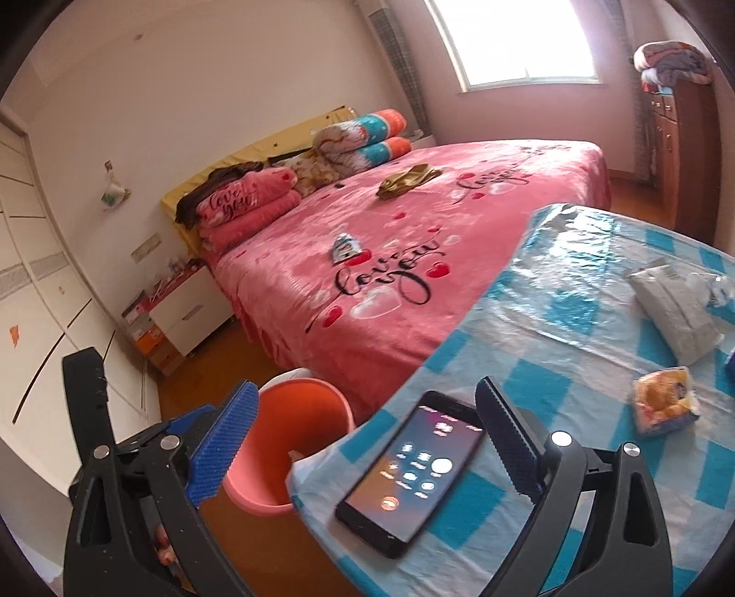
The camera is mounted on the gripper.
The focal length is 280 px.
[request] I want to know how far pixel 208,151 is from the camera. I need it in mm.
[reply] 1675
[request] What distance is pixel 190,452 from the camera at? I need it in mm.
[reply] 64
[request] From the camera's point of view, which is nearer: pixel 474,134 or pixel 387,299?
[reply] pixel 387,299
